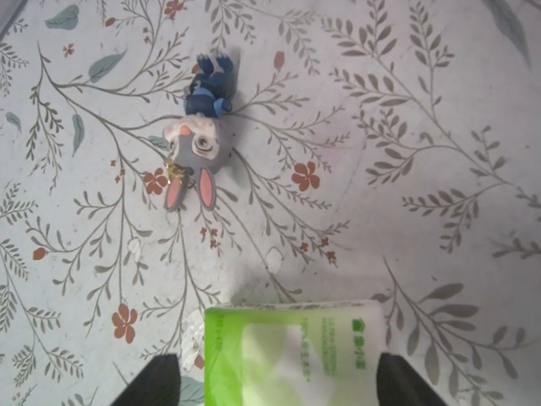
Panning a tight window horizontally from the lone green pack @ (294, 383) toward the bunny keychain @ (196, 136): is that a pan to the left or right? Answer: left
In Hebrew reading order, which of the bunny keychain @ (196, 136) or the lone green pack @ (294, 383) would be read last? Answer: the bunny keychain
